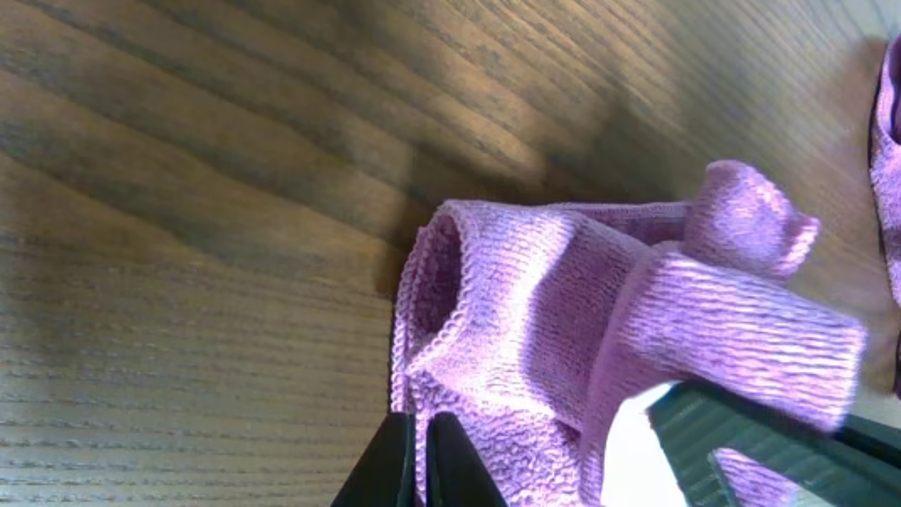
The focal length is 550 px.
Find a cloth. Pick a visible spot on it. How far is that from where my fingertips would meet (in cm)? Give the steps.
Where the fingertips would meet: at (410, 439), depth ≈ 9.5 cm
Cloth: at (575, 304), depth ≈ 14.1 cm
Ahead = object depth - fingertip depth = 14.1 - 9.5 = 4.6 cm
Right of the fingertips ≈ 4.2 cm
Down from the fingertips ≈ -1.9 cm
Total distance = √(ahead² + right² + down²) = √(4.6² + 4.2² + (-1.9)²) = 6.5 cm
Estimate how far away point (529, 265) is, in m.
0.143
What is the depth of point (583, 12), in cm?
19.5
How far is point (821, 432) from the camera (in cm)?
11.6
